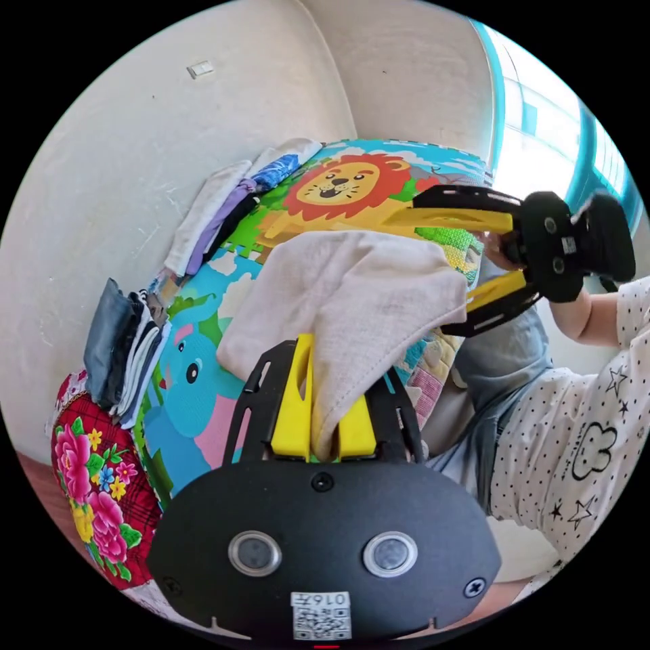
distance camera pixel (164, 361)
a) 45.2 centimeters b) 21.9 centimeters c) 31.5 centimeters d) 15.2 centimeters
a

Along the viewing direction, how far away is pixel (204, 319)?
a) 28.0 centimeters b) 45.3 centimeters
b

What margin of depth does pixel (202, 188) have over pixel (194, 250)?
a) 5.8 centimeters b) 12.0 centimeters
b

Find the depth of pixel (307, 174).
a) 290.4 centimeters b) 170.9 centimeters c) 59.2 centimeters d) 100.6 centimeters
c

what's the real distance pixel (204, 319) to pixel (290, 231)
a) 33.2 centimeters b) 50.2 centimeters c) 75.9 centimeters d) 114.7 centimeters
a

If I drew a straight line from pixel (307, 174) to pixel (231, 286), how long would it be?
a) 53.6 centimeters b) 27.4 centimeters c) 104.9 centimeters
a

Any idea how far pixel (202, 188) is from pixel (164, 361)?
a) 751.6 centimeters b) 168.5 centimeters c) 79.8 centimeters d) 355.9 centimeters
c

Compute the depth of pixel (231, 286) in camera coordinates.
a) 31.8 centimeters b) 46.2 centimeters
b

